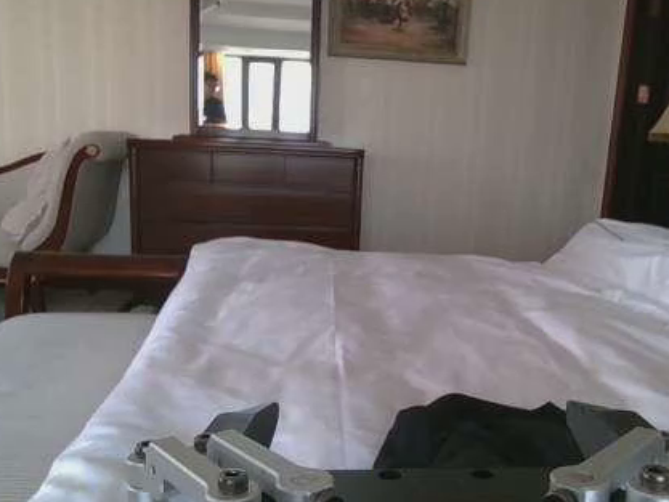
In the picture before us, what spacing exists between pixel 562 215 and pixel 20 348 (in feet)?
10.55

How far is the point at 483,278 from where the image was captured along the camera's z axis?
153.8 cm

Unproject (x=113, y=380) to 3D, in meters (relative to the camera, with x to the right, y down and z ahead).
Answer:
(-0.429, 0.255, 1.261)

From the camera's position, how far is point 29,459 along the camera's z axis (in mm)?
960

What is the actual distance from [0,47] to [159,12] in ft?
2.77

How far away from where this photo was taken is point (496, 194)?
3787 millimetres

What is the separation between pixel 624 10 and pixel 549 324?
324.5 cm

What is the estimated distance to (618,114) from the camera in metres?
3.63

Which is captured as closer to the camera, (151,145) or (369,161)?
(151,145)

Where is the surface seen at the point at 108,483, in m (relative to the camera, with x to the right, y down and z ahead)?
(-0.202, 0.210, 0.578)

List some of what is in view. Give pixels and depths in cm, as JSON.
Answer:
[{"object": "brown dresser", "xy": [246, 193], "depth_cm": 322.5}, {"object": "black shirt", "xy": [477, 430], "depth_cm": 64.8}, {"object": "white bed", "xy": [405, 324], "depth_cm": 110.5}]

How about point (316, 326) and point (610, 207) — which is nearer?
point (316, 326)

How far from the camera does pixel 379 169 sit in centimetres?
372.5

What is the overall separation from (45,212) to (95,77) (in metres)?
0.95

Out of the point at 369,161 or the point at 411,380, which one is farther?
the point at 369,161

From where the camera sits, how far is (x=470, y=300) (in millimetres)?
1274

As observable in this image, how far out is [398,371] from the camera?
88.4cm

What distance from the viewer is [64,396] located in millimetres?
1181
